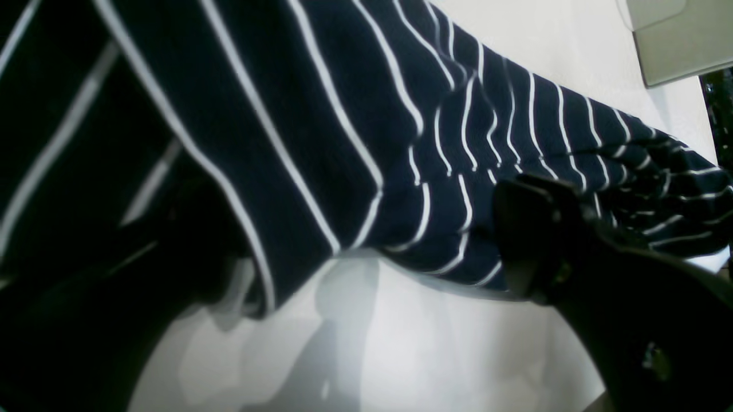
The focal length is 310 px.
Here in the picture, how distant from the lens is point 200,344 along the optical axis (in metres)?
0.110

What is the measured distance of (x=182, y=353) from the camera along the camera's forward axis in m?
0.107

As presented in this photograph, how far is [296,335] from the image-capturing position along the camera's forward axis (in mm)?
130

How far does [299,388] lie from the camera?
0.421 ft

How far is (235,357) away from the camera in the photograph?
11.6 cm

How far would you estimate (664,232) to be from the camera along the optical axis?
13.15 inches

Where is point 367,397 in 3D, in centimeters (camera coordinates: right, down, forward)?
(-0.2, 8.9, 14.6)

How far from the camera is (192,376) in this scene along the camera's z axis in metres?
0.108

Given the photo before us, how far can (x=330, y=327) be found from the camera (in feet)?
0.457

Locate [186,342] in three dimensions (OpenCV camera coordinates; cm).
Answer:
(-6.5, 4.7, 10.8)

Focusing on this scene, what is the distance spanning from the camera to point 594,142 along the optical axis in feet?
0.870

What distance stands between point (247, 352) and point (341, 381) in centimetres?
4.5

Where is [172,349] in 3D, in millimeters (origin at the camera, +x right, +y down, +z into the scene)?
(-69, 48, 106)
